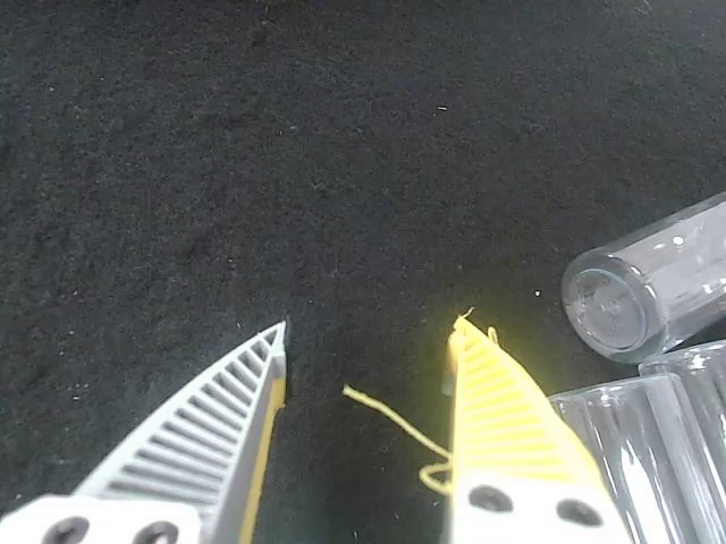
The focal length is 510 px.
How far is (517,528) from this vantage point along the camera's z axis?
7.3 cm

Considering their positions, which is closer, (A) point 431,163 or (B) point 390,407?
(B) point 390,407

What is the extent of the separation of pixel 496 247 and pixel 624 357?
6.0 cm

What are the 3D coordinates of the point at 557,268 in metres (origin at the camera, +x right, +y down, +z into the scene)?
(0.084, 0.001, 0.209)

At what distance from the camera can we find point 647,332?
0.171 metres

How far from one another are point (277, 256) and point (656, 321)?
0.129m

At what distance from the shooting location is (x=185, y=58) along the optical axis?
0.218 metres

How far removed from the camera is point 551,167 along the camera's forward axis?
23.1 centimetres

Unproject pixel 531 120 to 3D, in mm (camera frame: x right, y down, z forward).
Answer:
(85, -68, 241)

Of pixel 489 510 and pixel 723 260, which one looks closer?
pixel 489 510

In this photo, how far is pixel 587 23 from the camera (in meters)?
0.279

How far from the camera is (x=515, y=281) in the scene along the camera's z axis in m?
0.203

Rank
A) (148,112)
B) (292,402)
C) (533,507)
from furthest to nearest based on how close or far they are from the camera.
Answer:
(148,112)
(292,402)
(533,507)

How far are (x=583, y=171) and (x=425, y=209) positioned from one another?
0.081 m

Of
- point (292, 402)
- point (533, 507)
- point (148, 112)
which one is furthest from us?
point (148, 112)

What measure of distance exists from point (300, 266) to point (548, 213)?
11.0cm

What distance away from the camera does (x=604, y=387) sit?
0.558 ft

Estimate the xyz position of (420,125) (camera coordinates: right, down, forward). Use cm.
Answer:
(3.1, -6.2, 22.8)

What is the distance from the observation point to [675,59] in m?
0.280

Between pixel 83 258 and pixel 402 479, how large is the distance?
12.8cm

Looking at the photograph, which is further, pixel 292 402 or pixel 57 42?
pixel 57 42

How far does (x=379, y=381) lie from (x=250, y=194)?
0.085m

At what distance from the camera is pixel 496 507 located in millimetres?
80
